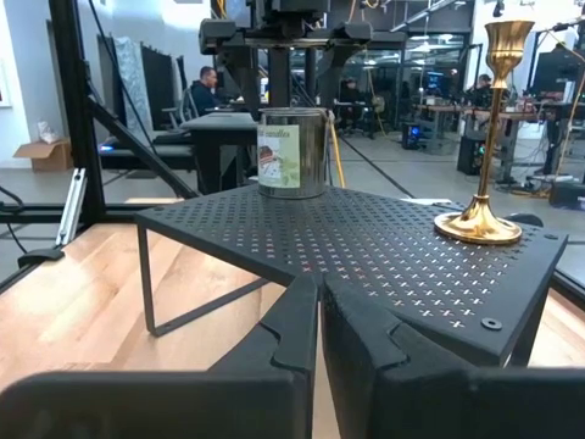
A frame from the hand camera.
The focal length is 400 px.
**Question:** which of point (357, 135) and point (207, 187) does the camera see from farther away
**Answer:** point (357, 135)

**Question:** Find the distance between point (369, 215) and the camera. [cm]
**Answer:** 38.1

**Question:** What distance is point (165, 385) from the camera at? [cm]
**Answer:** 3.4

